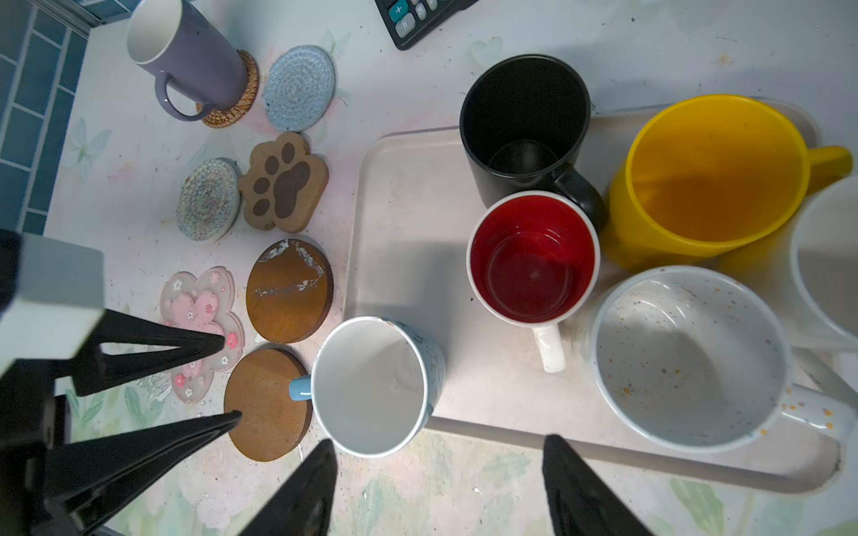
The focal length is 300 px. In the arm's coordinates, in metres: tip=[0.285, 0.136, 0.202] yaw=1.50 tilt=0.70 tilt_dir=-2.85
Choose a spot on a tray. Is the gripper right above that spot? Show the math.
Tray: at (408, 209)
Where the gripper would land: (494, 378)
Error right in the picture ≈ -0.081 m
Error up in the picture ≈ 0.159 m
Picture right, in the arm's axes = (cos(yaw), sin(yaw)) = (cos(1.50), sin(1.50)) = (0.071, 0.997)
Picture up, in the arm's axes = (-sin(yaw), cos(yaw)) = (-0.997, 0.071)
Move = error right × picture right + error up × picture up = -0.081 × (0.071, 0.997) + 0.159 × (-0.997, 0.071) = (-0.164, -0.069) m
New position = tip + move = (0.285, 0.136) + (-0.164, -0.069) = (0.121, 0.067) m
Length of the move = √((-0.164)² + (-0.069)²) = 0.178 m
Lined up (within 0.02 m)? 0.178 ≥ 0.02, so no
